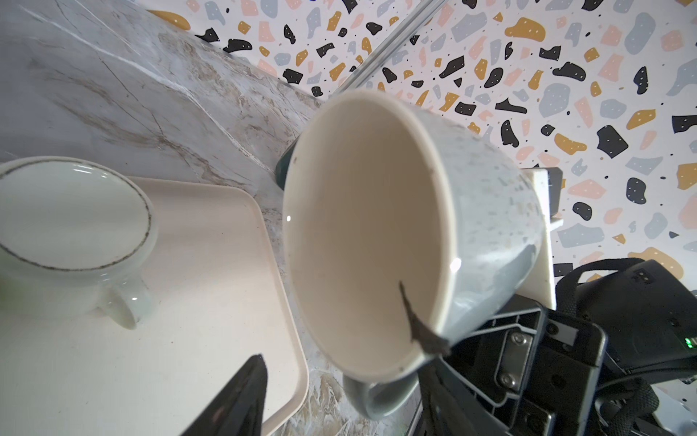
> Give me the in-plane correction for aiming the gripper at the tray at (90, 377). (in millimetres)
187 to the left / 85 down
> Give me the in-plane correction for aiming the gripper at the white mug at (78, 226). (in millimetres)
159 to the left / 23 up
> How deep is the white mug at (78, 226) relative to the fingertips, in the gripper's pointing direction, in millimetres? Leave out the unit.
69
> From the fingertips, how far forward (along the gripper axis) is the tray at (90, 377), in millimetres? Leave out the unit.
51
